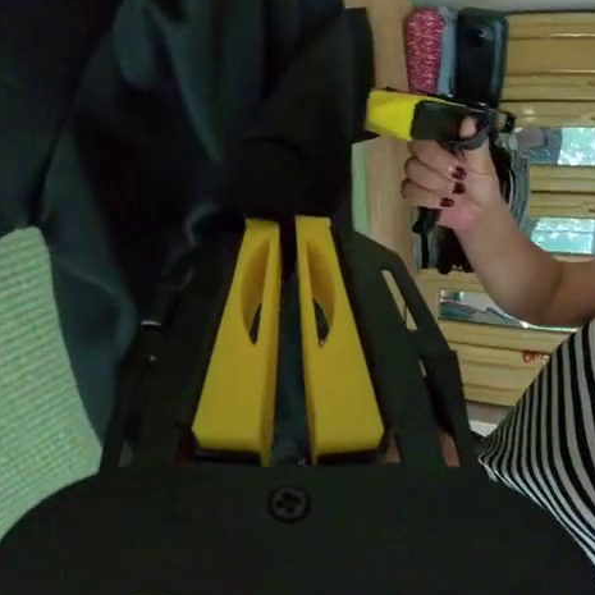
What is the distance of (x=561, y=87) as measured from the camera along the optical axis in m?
1.113

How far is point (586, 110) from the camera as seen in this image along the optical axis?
3.612 ft

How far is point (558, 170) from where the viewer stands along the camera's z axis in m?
1.318

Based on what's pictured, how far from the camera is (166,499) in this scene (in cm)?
5.3

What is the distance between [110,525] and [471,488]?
0.059 m

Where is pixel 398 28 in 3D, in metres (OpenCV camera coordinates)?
(0.323, -0.814, 0.883)

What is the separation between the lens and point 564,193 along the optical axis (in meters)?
1.343

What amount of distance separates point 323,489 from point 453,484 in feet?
0.073

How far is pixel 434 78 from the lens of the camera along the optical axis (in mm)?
958

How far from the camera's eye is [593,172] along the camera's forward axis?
4.042 ft

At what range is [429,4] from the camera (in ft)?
3.500

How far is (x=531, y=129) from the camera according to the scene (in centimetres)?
127.1

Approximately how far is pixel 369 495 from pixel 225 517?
2.3 cm

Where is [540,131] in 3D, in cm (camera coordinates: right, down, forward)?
(109.9, -69.4, 127.5)

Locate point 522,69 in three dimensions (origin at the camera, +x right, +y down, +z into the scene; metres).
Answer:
(0.988, -0.931, 1.160)
